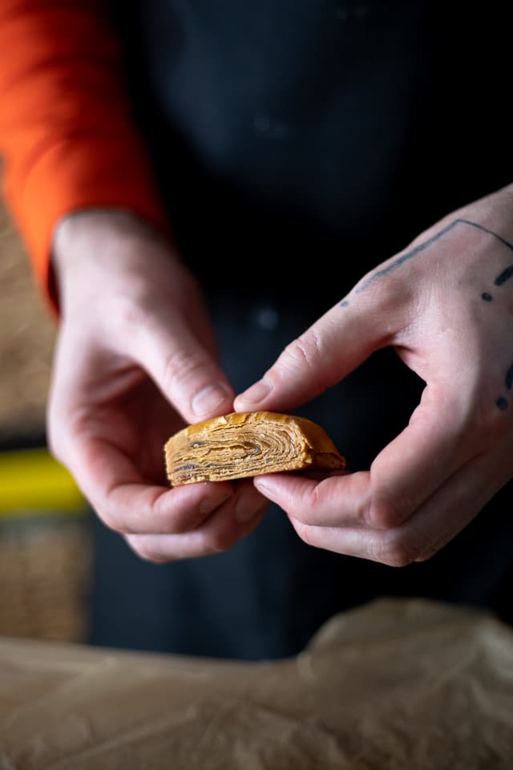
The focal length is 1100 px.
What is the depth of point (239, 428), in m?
0.383
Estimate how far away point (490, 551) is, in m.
0.510
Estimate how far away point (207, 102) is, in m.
0.507
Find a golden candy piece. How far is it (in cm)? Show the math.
Pixel: (248, 447)
Edge pixels: (166, 453), (331, 442)
Size in pixels = √((331 - 166)² + (453 - 442)²) = 165 px
Physical size ≈ 5.8 cm
Distance = focal length · physical size / size in pixels = 1100 · 5.8 / 165 = 38.7 cm
